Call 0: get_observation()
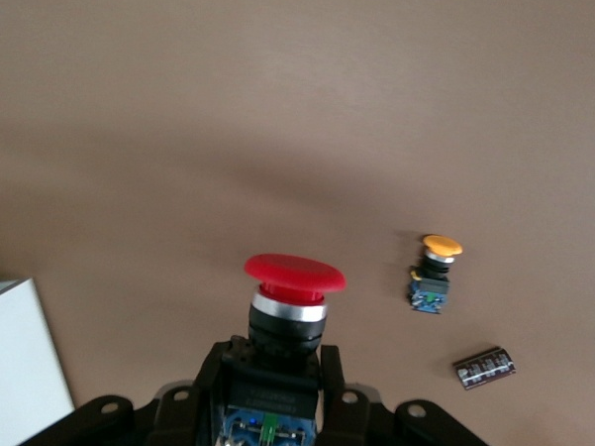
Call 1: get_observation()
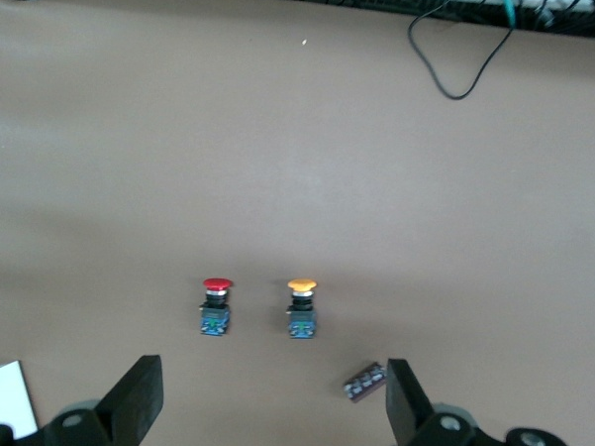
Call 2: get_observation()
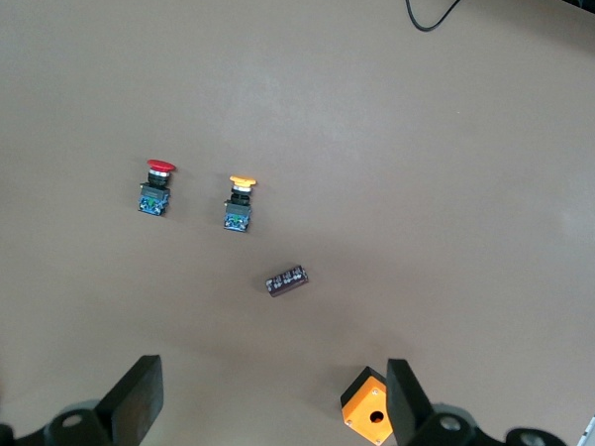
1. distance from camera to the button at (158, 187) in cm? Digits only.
57.5
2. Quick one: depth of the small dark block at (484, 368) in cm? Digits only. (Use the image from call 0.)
43.6
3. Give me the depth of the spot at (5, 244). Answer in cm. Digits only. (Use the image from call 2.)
60.9
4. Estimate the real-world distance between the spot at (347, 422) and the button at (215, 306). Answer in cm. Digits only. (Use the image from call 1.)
26.1
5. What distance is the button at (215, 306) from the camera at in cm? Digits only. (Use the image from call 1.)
55.4
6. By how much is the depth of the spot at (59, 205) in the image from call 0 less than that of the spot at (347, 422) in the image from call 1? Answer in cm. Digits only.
13.9
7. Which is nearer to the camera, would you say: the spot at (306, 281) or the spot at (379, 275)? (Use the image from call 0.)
spot at (306, 281)
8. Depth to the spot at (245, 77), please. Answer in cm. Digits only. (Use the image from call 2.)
57.0
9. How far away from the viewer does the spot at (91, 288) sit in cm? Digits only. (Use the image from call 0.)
44.7
